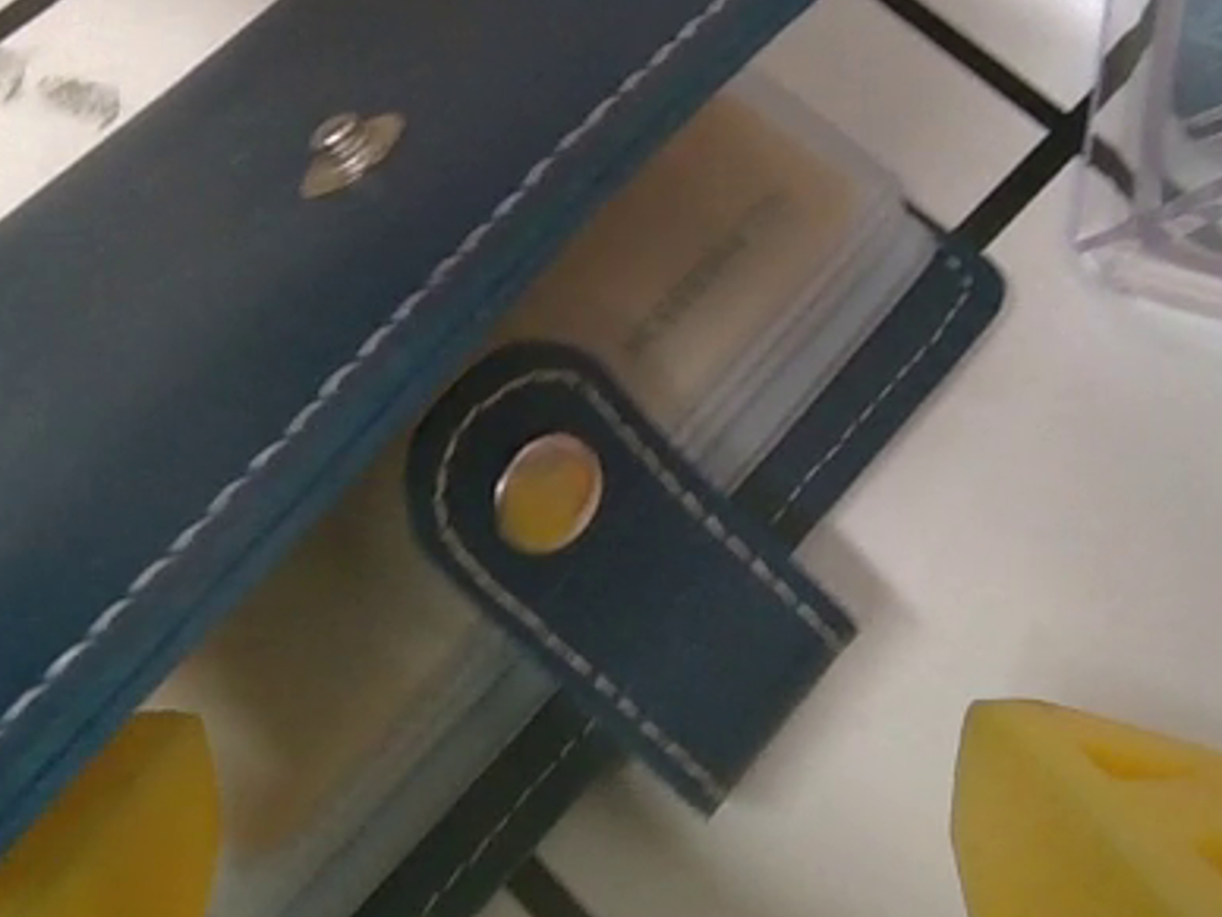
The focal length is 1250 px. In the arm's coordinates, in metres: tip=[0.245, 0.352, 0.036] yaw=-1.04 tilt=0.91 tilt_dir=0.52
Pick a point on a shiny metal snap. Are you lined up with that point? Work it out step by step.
Shiny metal snap: pixel (546, 493)
Spot straight below the gripper: (580, 801)
Offset right in the picture ≈ -0.002 m
Offset up in the picture ≈ 0.023 m
Picture right, in the arm's axes = (cos(yaw), sin(yaw)) = (cos(-1.04), sin(-1.04)) = (0.506, -0.862)
Picture up, in the arm's axes = (-sin(yaw), cos(yaw)) = (0.862, 0.506)
Move = offset right × picture right + offset up × picture up = -0.002 × (0.506, -0.862) + 0.023 × (0.862, 0.506) = (0.019, 0.013) m
New position = tip + move = (0.245, 0.352) + (0.019, 0.013) = (0.264, 0.365) m
Length of the move = √(0.019² + 0.013²) = 0.023 m
Lined up (within 0.02 m)? 0.023 ≥ 0.02, so no
